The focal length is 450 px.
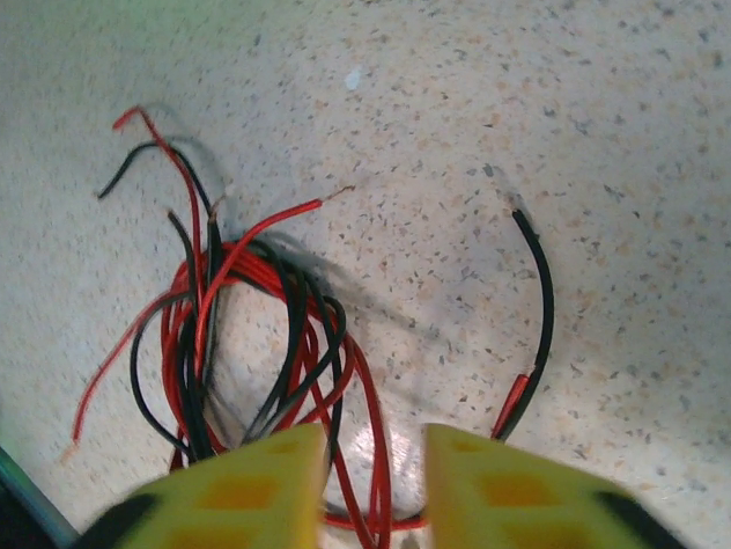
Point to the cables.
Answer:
[295, 332]

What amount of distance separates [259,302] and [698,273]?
0.539 feet

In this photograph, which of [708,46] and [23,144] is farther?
[23,144]

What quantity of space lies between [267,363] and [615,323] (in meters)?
0.139

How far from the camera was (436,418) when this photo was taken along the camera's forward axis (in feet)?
0.530

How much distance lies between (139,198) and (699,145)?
0.260 meters

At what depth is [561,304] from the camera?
143 millimetres

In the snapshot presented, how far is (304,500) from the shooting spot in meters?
0.071

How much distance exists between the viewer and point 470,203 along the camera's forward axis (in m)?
0.160

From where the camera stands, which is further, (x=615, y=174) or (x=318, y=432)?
(x=615, y=174)

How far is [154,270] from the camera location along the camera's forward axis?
0.811 ft

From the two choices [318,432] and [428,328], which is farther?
[428,328]

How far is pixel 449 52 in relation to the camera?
0.550ft

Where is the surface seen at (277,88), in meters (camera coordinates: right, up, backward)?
(-0.041, 0.086, -0.210)

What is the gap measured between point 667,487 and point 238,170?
0.674 feet

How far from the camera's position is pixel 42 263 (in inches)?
12.23

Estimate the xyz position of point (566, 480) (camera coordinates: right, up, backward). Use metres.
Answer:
(0.030, -0.030, -0.066)

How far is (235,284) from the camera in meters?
0.214
